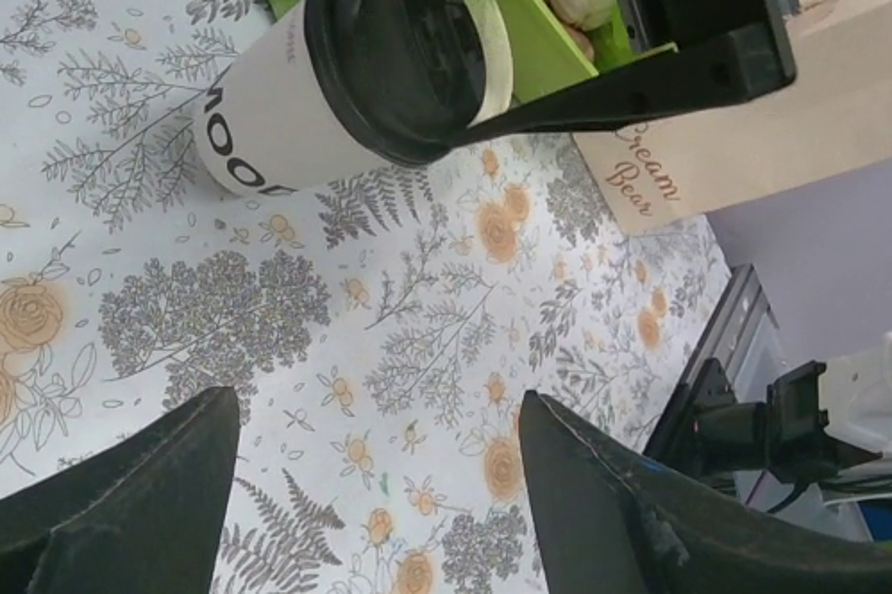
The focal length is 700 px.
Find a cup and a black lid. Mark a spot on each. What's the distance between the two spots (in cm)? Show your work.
Cup: at (365, 81), depth ≈ 25.7 cm
Black lid: at (388, 27), depth ≈ 26.8 cm
Offset across the image ≈ 2.6 cm
Depth offset = 26.8 - 25.7 = 1.1 cm
Straight-line distance = sqrt(offset across the image^2 + depth offset^2) = sqrt(2.6^2 + 1.1^2) = 2.8 cm
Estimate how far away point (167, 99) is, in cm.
35.3
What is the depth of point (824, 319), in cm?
84.4
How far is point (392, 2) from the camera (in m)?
0.270
